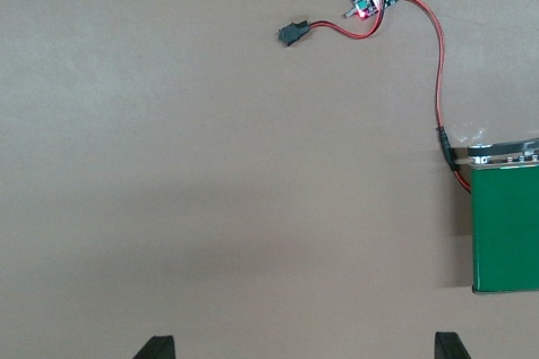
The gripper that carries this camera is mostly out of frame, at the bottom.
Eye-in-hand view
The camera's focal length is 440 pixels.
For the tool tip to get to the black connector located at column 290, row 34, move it 4.5 cm left, 20.3 cm up and 38.4 cm forward.
